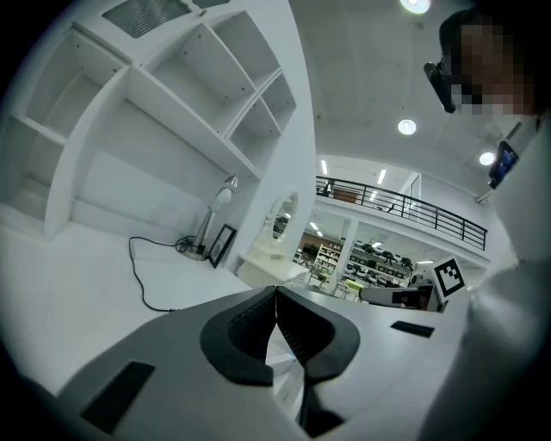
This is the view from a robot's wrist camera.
### Depth reading at the lamp at <201, 235>?
A) 58.2 centimeters
B) 173.7 centimeters
C) 100.5 centimeters
D) 300.2 centimeters
A) 58.2 centimeters

### How far does the point at <222, 143> lie from the point of view of this shot?
A) 86.6 centimeters
B) 172.8 centimeters
C) 43.4 centimeters
D) 21.7 centimeters
C) 43.4 centimeters

### Pick the farther one: the point at <384, 202> or the point at <285, 133>.
A) the point at <285, 133>
B) the point at <384, 202>
B) the point at <384, 202>

### Along the viewing direction, how far away is the point at <220, 213>?
A) 72.5 centimeters
B) 36.6 centimeters
A) 72.5 centimeters

### The point at <364, 229> — depth?
A) 362.1 centimeters
B) 208.3 centimeters
A) 362.1 centimeters

### Report the depth value at the point at <202, 183>.
A) 64.4 centimeters
B) 30.9 centimeters
C) 14.9 centimeters
D) 7.1 centimeters
A) 64.4 centimeters

### Give me the range from the camera to the point at <208, 119>.
A) 8.6 centimeters
B) 52.4 centimeters
C) 28.7 centimeters
D) 15.7 centimeters
B) 52.4 centimeters

